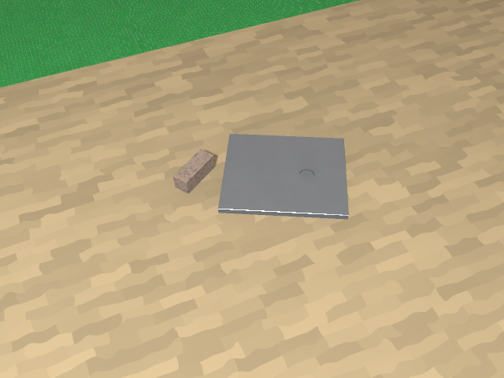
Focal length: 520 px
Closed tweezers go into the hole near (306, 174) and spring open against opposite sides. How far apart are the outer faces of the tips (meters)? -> 0.020
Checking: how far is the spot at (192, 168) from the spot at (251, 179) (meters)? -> 0.082
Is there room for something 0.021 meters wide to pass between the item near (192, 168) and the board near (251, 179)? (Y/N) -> N
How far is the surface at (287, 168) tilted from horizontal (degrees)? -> 0
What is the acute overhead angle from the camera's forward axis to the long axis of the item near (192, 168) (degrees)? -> 34
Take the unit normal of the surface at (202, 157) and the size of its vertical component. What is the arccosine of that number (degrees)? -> 0
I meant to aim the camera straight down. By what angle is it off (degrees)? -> 42
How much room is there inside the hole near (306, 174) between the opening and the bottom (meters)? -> 0.003
